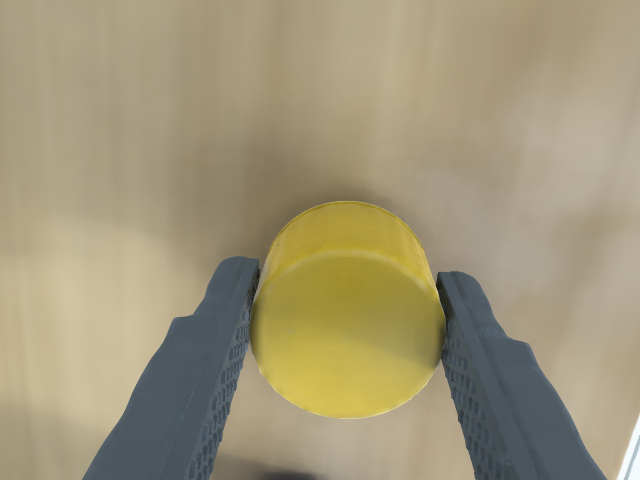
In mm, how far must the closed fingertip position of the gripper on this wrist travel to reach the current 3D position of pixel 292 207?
37

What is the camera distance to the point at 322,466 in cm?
22.5

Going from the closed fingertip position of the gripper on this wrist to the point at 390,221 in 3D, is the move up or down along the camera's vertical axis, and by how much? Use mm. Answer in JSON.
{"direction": "up", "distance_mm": 20}

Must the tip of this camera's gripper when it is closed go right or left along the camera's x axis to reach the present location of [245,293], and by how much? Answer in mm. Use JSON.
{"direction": "left", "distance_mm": 26}

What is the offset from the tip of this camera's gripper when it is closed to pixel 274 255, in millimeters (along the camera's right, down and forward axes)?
(-20, -11, -13)

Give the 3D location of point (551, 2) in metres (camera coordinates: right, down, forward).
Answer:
(0.065, -0.067, 0.165)

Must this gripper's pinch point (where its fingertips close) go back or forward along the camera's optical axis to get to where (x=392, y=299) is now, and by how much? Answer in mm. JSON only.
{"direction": "back", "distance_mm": 29}

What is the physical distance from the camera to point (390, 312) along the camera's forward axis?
0.140 meters

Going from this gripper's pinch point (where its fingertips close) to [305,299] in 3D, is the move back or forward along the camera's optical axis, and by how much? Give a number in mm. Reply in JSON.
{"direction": "back", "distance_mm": 28}

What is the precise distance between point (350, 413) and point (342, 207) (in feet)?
0.181

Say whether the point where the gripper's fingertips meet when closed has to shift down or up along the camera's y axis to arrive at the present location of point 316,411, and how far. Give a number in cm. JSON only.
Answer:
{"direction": "down", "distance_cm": 2.9}

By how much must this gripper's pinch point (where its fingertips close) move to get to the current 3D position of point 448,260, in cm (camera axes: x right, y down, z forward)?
(3.5, -0.8, 2.6)

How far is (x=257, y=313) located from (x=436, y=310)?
43mm

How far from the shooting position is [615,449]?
217 millimetres

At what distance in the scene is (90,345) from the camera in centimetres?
21.0

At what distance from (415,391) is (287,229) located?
5.6 centimetres

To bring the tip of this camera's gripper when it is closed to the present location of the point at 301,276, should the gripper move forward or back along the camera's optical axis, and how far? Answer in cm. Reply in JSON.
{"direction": "back", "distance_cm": 3.0}

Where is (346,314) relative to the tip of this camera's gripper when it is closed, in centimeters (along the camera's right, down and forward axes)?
(-0.1, 0.3, -2.7)

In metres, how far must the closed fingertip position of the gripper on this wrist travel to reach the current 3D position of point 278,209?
0.039

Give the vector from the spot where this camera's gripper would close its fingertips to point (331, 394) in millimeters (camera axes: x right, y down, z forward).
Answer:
(-5, 25, -19)
